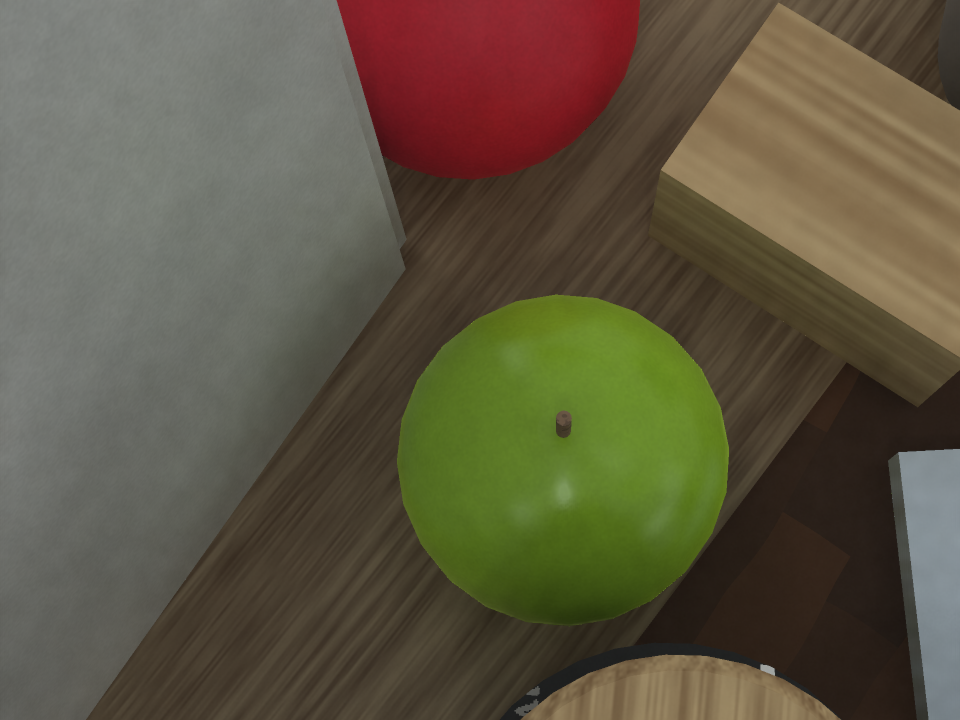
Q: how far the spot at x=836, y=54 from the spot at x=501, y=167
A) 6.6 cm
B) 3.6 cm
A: A
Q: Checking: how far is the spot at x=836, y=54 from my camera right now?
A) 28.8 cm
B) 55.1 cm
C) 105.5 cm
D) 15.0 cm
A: A
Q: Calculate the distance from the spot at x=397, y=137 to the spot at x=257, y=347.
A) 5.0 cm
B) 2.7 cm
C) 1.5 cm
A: A
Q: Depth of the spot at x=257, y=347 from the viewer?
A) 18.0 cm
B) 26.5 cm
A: B
